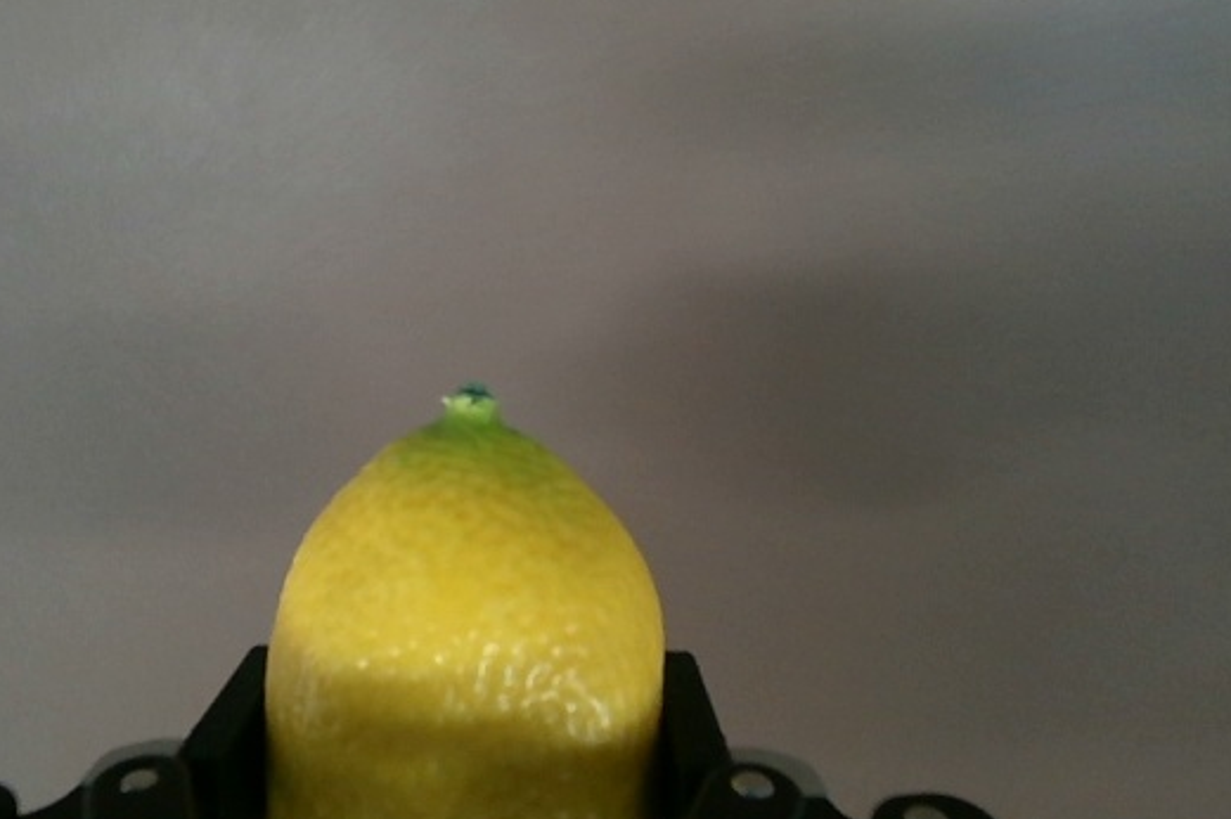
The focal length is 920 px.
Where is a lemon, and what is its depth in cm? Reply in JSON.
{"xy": [465, 652], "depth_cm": 11.6}
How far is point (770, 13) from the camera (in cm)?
28.9
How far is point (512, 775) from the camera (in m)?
0.115
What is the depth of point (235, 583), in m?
0.360
